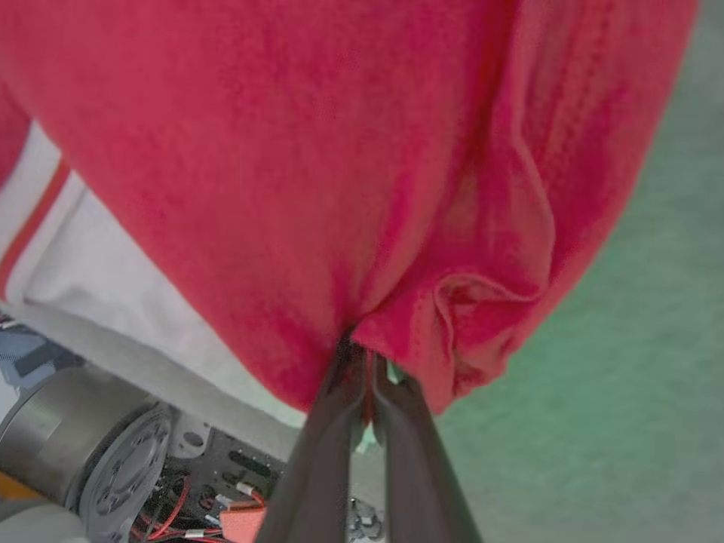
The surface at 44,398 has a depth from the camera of 30.0 cm.
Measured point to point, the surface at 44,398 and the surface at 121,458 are 8.2 cm apart.
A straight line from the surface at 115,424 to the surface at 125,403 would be 1.9 cm long.
